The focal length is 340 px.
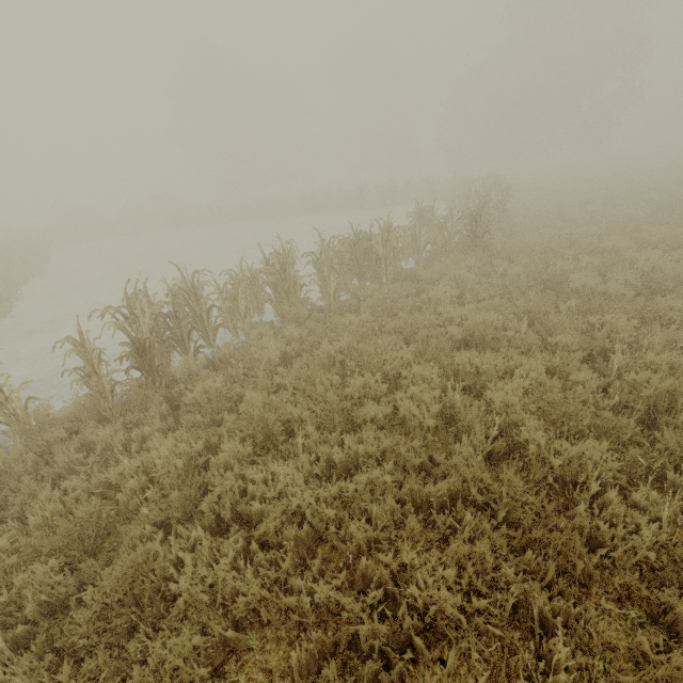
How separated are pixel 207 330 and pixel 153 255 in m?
17.7

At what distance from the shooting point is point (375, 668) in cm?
238

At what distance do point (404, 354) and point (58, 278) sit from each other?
2182 centimetres

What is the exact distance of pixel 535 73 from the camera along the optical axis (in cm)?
3322

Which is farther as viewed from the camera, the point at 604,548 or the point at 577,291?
the point at 577,291

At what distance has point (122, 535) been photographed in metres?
3.51

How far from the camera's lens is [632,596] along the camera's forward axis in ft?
8.82

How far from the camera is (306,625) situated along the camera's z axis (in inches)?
110

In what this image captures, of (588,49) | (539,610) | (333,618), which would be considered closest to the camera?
(539,610)

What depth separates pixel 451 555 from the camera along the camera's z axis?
109 inches

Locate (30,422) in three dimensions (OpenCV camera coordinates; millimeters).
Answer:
(-4491, 1163, 4930)

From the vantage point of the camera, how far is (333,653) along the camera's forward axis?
264 centimetres

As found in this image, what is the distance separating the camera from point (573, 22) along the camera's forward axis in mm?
30516

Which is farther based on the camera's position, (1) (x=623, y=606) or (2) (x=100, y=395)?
(2) (x=100, y=395)

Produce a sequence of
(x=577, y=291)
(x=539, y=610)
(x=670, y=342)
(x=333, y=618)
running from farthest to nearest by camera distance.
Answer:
(x=577, y=291), (x=670, y=342), (x=333, y=618), (x=539, y=610)

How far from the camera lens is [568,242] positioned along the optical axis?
1058cm

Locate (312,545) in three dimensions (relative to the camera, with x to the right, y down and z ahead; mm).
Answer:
(-294, 2050, 3426)

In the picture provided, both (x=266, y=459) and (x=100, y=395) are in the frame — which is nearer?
(x=266, y=459)

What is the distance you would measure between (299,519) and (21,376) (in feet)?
29.2
